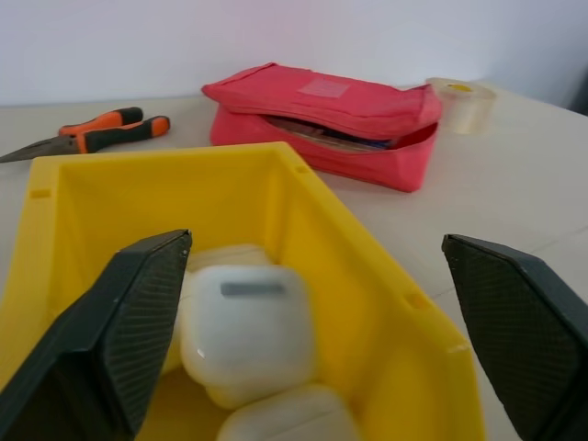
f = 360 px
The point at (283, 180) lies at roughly 20 cm from the camera.
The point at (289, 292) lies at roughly 17 cm from the camera.
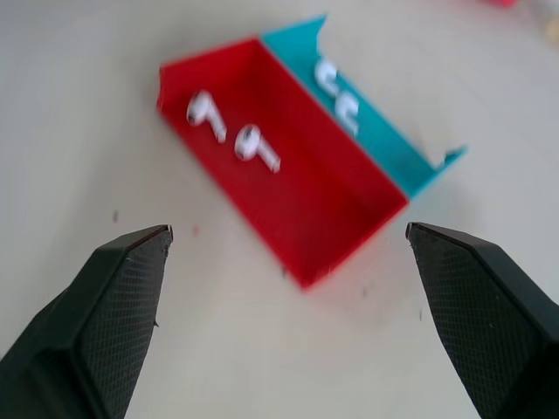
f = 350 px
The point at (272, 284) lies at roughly 21 cm from the camera.
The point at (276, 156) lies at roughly 25 cm from the camera.
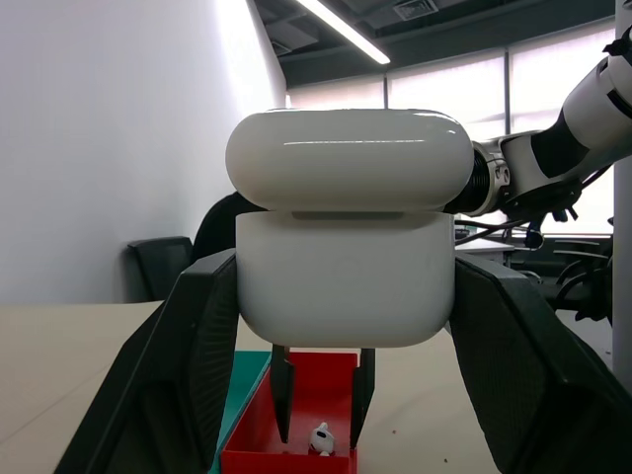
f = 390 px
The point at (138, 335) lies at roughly 7 cm from the camera.
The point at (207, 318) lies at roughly 7 cm from the camera.
